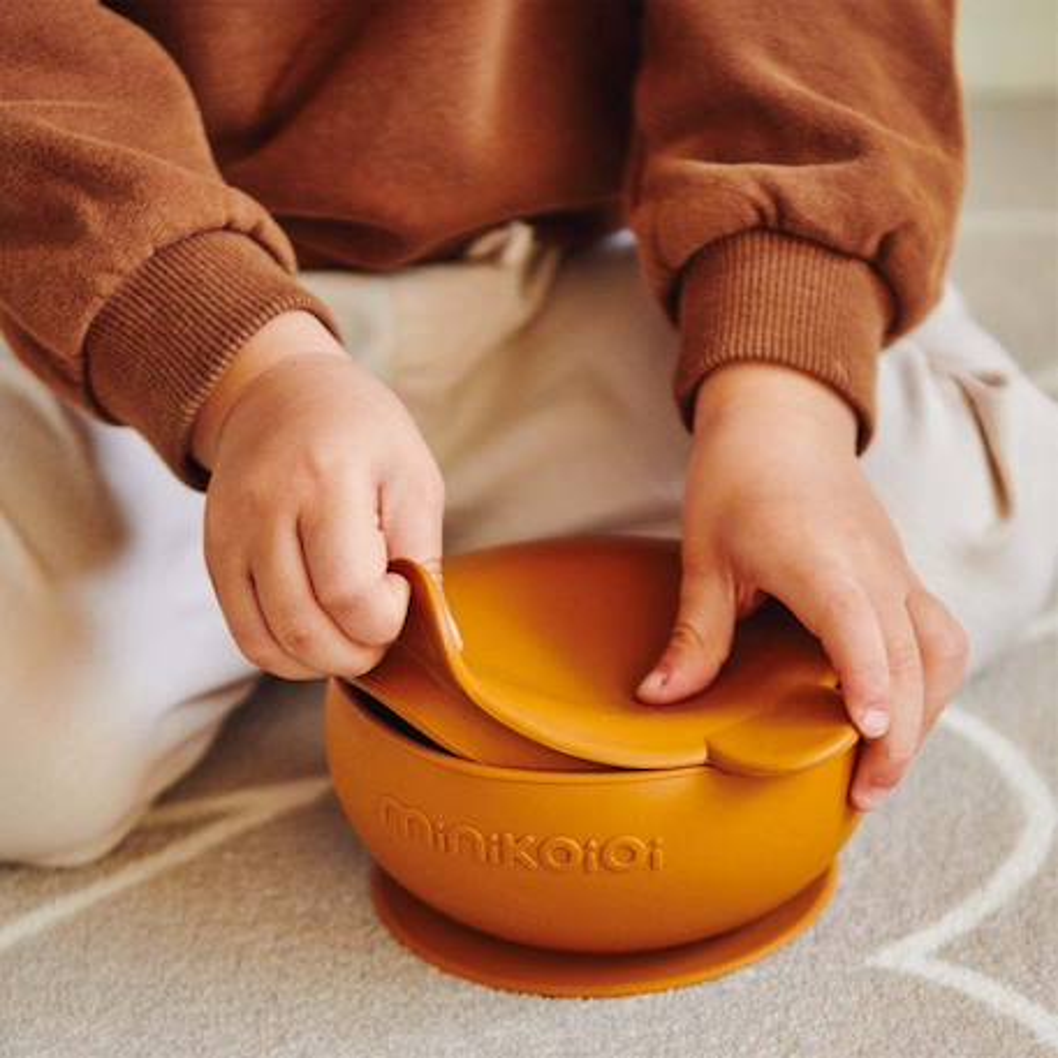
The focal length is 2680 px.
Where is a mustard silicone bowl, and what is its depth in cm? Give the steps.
Location: (586, 857)
Endpoints: (359, 834), (832, 890)
Apparent size = √((832 - 359)² + (890 - 834)²) = 476 px
Actual size ≈ 10.6 cm
Distance = focal length × actual size / apparent size = 2680 × 10.6 / 476 = 59.7 cm
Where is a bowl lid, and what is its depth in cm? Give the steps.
Location: (591, 658)
Endpoints: (401, 635), (841, 709)
Apparent size = √((841 - 401)² + (709 - 635)²) = 446 px
Actual size ≈ 10.1 cm
Distance = focal length × actual size / apparent size = 2680 × 10.1 / 446 = 60.7 cm
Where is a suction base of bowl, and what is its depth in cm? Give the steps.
Location: (589, 966)
Endpoints: (403, 943), (816, 920)
Apparent size = √((816 - 403)² + (943 - 920)²) = 414 px
Actual size ≈ 9.5 cm
Distance = focal length × actual size / apparent size = 2680 × 9.5 / 414 = 61.5 cm
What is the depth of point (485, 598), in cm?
64.2
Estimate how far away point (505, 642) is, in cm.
62.4
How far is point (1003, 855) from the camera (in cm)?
66.0
